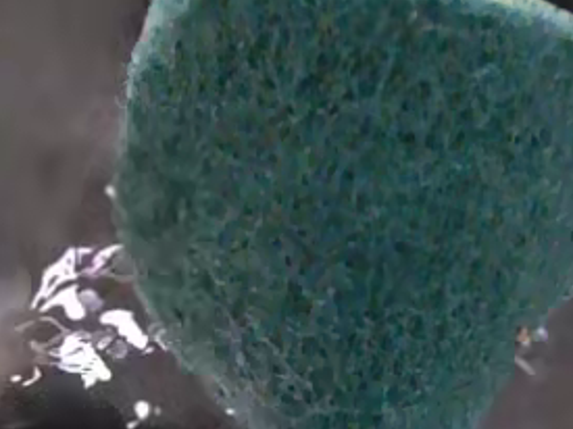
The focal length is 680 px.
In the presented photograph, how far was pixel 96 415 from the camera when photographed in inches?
5.27

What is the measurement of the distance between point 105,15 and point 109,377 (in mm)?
67

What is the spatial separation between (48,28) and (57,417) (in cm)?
7.4

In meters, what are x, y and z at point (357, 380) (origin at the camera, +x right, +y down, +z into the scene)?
(0.007, 0.017, 0.069)

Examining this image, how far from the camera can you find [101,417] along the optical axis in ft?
0.440

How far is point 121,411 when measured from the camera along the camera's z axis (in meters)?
0.134

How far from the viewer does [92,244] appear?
118 millimetres

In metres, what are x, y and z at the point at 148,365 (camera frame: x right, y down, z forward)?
(-0.025, 0.028, 0.129)

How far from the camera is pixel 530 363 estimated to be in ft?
0.421

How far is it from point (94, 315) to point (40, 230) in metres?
0.018

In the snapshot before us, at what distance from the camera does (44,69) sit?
106 millimetres

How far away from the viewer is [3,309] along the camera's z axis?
12.4 cm

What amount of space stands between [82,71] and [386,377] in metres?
0.067

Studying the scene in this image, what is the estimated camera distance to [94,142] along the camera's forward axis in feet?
0.363
